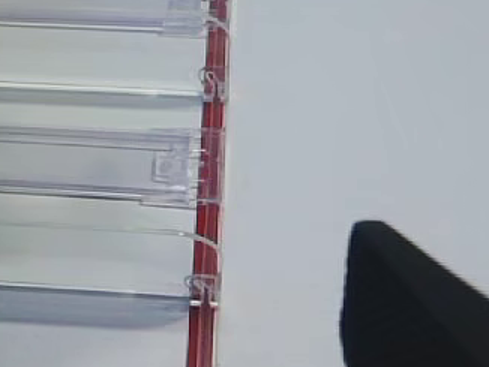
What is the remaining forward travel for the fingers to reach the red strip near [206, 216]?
177 mm
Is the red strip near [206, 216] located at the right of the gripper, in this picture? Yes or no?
yes
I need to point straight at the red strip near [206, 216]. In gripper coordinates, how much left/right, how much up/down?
right by 18 mm / down by 97 mm
